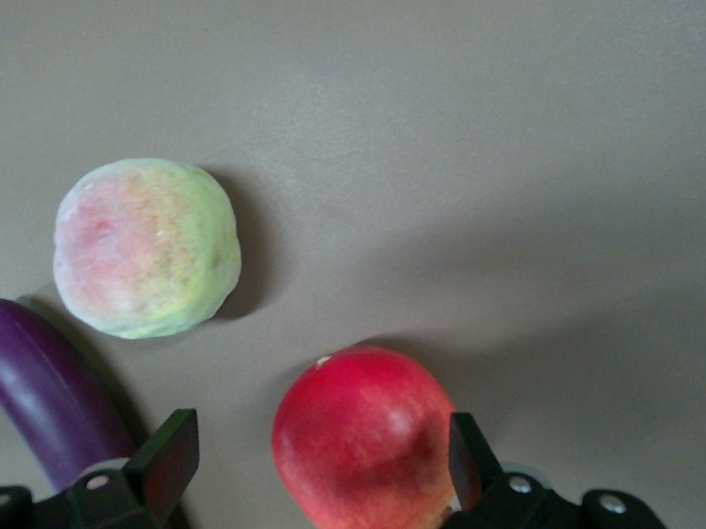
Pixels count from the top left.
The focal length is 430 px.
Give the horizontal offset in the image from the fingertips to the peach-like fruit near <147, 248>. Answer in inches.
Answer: left: 2.6 inches
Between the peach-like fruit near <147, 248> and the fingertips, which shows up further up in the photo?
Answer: the peach-like fruit near <147, 248>
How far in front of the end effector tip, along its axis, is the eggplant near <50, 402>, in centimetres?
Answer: 4.7 centimetres
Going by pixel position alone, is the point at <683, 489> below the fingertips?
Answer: yes
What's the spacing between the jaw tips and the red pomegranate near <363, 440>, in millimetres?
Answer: 21 millimetres
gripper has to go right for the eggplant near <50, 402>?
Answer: no
